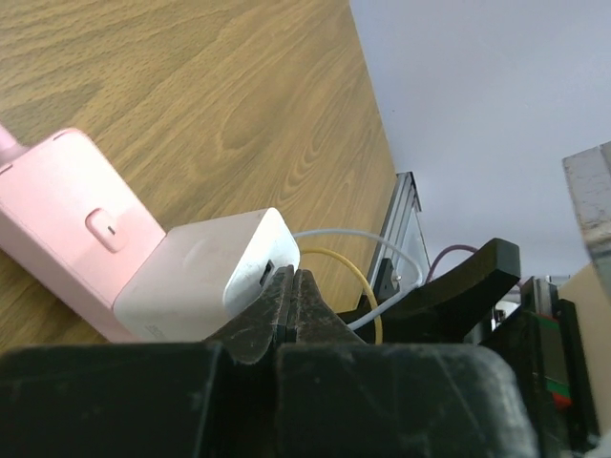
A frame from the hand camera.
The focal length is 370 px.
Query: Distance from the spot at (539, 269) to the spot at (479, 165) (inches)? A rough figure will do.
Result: Approx. 11 in
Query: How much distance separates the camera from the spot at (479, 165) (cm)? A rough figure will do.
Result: Approx. 63 cm
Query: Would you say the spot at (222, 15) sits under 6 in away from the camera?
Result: No
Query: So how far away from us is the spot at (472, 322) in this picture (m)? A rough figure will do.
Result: Approx. 0.15 m
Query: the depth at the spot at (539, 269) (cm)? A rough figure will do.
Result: Approx. 73 cm
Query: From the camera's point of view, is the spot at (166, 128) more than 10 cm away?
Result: Yes
